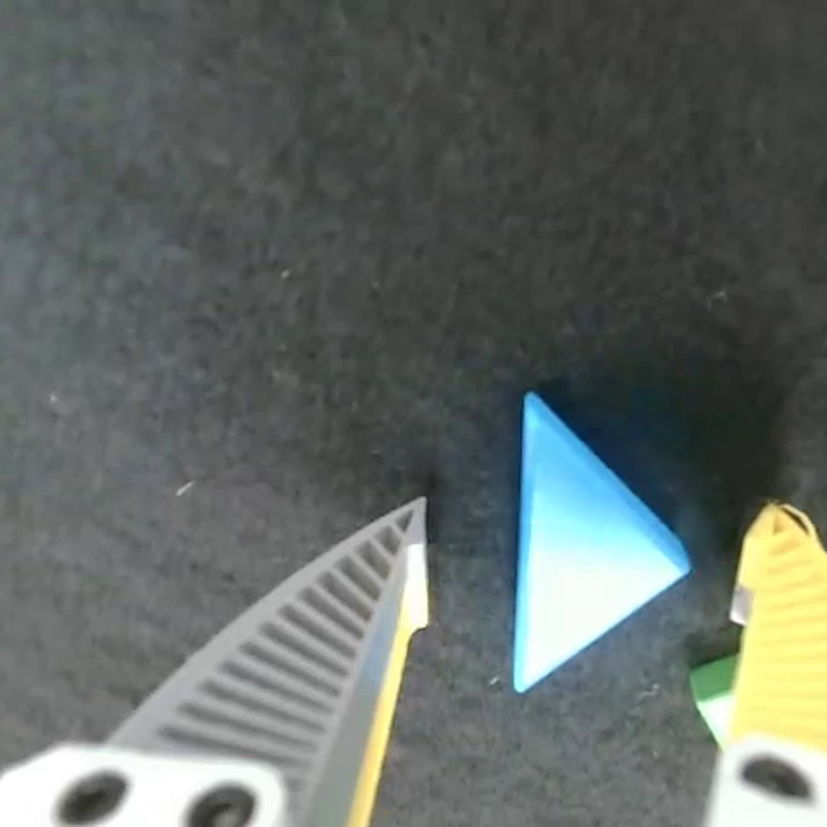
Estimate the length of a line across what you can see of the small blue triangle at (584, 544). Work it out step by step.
Physical size: about 2.3 cm
Edge pixels: (519, 542), (683, 548)
Apparent size = sqrt((683 - 519)^2 + (548 - 542)^2) = 164 px
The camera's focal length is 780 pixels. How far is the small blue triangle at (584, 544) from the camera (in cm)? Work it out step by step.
Distance from the camera = focal length * physical size / apparent size = 780 * 2.3 / 164 = 10.9 cm
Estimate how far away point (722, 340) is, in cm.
10.3
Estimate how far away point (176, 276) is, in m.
0.104
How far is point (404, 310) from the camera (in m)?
0.104
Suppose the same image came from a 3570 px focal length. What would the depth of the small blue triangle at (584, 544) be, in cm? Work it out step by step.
Distance from the camera = focal length * physical size / apparent size = 3570 * 2.3 / 164 = 50.1 cm
